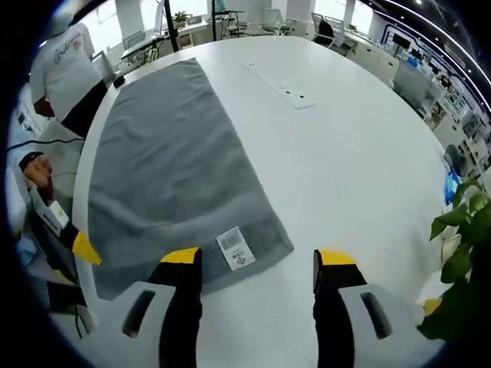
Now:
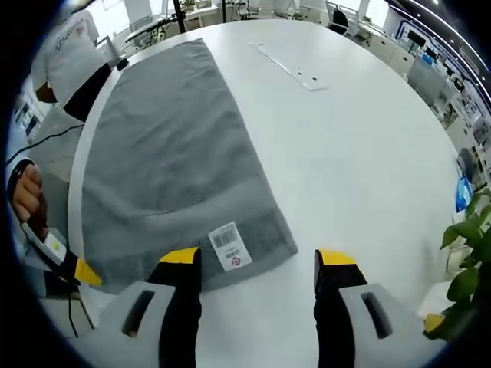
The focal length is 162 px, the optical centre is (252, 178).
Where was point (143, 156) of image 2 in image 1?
[150, 172]
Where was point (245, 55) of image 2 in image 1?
[237, 76]
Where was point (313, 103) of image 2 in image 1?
[300, 120]
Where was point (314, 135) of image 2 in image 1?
[302, 149]
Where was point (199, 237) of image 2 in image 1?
[208, 241]
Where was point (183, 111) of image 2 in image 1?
[184, 131]
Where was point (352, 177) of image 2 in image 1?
[338, 183]
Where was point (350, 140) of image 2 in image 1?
[334, 151]
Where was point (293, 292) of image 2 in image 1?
[293, 286]
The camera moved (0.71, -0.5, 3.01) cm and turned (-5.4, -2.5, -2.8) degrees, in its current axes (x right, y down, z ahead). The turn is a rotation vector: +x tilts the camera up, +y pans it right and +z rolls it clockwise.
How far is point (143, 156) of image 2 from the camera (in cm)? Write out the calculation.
In image 1: (150, 172)
Lens distortion: too large to triangulate
Depth by eye ~ 20.2 cm
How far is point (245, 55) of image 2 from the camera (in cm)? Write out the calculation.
In image 1: (237, 76)
Lens distortion: too large to triangulate
Depth by eye ~ 31.7 cm
